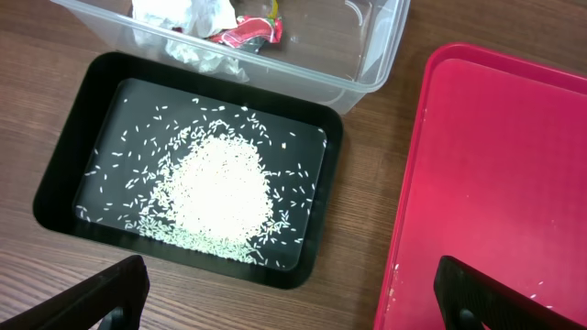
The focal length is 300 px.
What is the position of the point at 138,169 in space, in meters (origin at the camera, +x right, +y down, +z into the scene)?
(-0.171, 0.003, 0.327)

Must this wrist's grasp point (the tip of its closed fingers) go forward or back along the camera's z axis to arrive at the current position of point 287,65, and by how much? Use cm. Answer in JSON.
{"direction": "forward", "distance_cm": 16.0}

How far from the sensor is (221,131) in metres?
0.34

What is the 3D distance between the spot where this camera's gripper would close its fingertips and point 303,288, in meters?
0.24

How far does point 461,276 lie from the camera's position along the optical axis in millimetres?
81

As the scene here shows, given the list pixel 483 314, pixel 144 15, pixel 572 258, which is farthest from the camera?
pixel 572 258

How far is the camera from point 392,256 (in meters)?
0.32

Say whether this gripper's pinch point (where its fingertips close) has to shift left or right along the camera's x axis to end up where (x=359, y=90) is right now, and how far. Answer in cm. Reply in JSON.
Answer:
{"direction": "right", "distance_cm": 5.8}

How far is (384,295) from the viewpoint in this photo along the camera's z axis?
31.5cm

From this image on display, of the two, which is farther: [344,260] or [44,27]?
[44,27]

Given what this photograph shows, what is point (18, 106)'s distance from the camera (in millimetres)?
332

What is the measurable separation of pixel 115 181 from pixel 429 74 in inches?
15.28

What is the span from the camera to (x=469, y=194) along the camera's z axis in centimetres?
34.6

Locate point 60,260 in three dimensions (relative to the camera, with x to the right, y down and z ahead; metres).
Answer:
(-0.243, 0.099, 0.307)

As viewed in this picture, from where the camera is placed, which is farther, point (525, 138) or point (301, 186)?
point (525, 138)

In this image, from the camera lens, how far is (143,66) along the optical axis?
0.32 meters

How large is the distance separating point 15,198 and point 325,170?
0.33m

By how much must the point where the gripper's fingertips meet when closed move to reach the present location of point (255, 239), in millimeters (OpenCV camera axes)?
(-41, 46, 225)

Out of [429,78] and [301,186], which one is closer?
[301,186]

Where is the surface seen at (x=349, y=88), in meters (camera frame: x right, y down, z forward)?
(0.048, -0.067, 0.256)

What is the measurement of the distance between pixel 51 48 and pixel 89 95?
9.8 centimetres

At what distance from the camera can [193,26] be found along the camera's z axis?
32.9cm

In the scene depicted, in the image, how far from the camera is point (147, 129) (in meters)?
0.33

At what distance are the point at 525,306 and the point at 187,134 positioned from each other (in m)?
0.33

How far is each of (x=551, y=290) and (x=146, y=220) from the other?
0.46 meters

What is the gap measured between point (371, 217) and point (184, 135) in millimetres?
230

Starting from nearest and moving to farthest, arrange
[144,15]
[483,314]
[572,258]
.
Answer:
1. [483,314]
2. [144,15]
3. [572,258]
